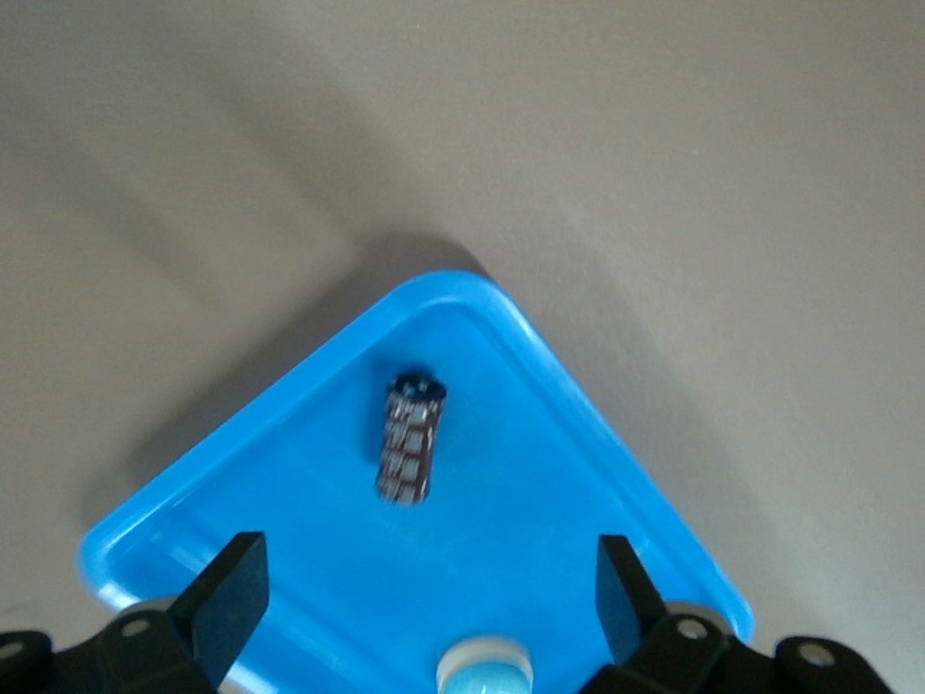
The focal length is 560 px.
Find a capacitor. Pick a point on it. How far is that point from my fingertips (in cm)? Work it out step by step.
Where the fingertips would meet: at (431, 565), depth ~ 16.4 cm
Capacitor: at (409, 440), depth ~ 26.8 cm
Ahead = object depth - fingertip depth = 26.8 - 16.4 = 10.4 cm
Right of the fingertips ~ -1.7 cm
Down from the fingertips ~ -2.1 cm
Straight-line distance = sqrt(ahead**2 + right**2 + down**2) = sqrt(10.4**2 + (-1.7)**2 + (-2.1)**2) = 10.7 cm
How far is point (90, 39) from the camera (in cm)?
21.3
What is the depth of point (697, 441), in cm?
32.1
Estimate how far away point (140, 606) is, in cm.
12.2
